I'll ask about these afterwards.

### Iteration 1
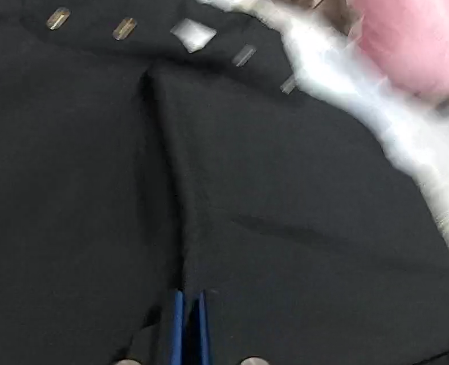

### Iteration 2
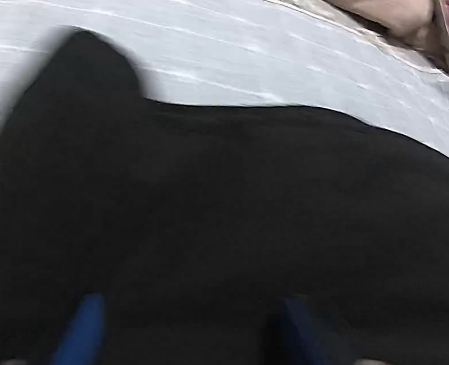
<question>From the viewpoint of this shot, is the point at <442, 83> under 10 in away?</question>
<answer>No</answer>
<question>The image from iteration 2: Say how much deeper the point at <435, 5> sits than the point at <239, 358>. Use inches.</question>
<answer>18.5</answer>
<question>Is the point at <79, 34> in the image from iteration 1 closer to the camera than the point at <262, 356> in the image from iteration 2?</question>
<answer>No</answer>
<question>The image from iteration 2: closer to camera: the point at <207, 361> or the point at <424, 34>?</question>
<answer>point at <207, 361></answer>
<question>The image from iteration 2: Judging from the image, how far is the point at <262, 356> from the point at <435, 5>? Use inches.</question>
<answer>30.6</answer>
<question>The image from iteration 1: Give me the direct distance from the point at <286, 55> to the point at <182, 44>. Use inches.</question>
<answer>4.3</answer>
